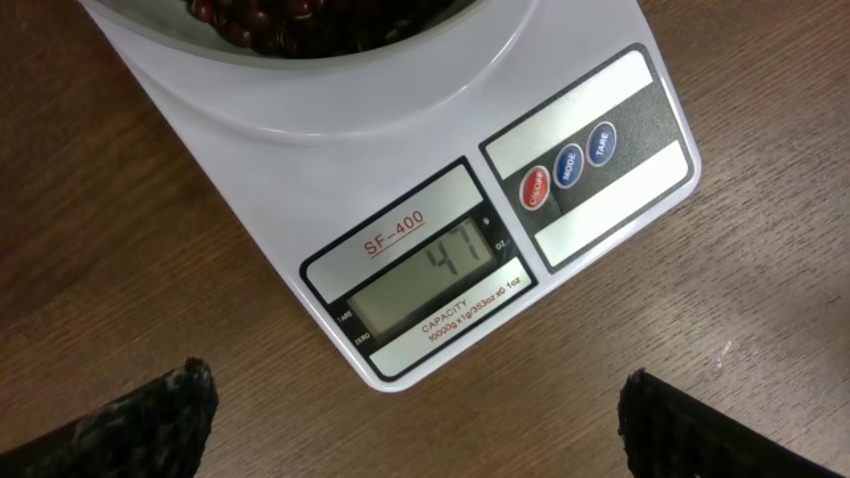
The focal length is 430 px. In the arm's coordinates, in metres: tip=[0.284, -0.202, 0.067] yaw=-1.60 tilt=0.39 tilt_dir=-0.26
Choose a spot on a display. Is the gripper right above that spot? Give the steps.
Display: at (453, 258)
Going straight down, the gripper lands at: (407, 321)
Offset right in the image ≈ 0.016 m
Offset up in the image ≈ 0.022 m
Image right, in the arm's axes = (cos(yaw), sin(yaw)) = (cos(-1.60), sin(-1.60)) = (-0.029, -1.000)
Image up, in the arm's axes = (-sin(yaw), cos(yaw)) = (1.000, -0.029)
Move = offset right × image right + offset up × image up = 0.016 × (-0.029, -1.000) + 0.022 × (1.000, -0.029) = (0.022, -0.017) m
Goal = tip + move = (0.284, -0.202) + (0.022, -0.017) = (0.306, -0.219) m
Length of the move = √(0.022² + (-0.017)²) = 0.028 m
Lined up (within 0.02 m)? 0.028 ≥ 0.02, so no
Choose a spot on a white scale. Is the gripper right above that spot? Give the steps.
White scale: at (434, 166)
Going straight down, the gripper lands at: (407, 321)
Offset right in the image ≈ 0.008 m
Offset up in the image ≈ 0.054 m
Image right, in the arm's axes = (cos(yaw), sin(yaw)) = (cos(-1.60), sin(-1.60)) = (-0.029, -1.000)
Image up, in the arm's axes = (-sin(yaw), cos(yaw)) = (1.000, -0.029)
Move = offset right × image right + offset up × image up = 0.008 × (-0.029, -1.000) + 0.054 × (1.000, -0.029) = (0.054, -0.010) m
Goal = tip + move = (0.284, -0.202) + (0.054, -0.010) = (0.338, -0.212) m
Length of the move = √(0.054² + (-0.010)²) = 0.055 m
Lined up (within 0.02 m)? 0.055 ≥ 0.02, so no
